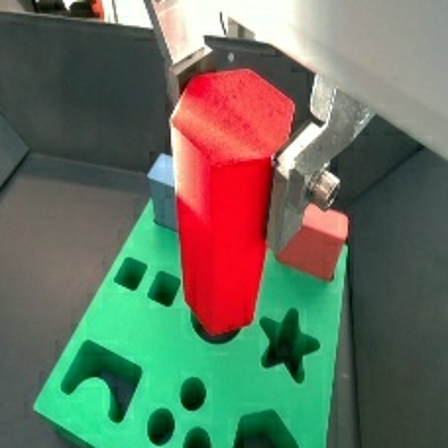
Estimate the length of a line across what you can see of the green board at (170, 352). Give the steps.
True span ≈ 23.3 cm
Edge pixels: (75, 332), (331, 388)
Span in pixels = √((331 - 75)² + (388 - 332)²) = 262 px
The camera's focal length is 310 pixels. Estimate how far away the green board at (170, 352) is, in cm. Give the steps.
Distance = focal length · true span / span in pixels = 310 · 23.3 / 262 = 27.6 cm
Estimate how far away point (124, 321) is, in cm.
29.1
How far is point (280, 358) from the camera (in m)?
0.33
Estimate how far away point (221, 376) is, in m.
0.27
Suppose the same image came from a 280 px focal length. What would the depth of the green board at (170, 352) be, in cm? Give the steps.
Distance = focal length · true span / span in pixels = 280 · 23.3 / 262 = 24.9 cm
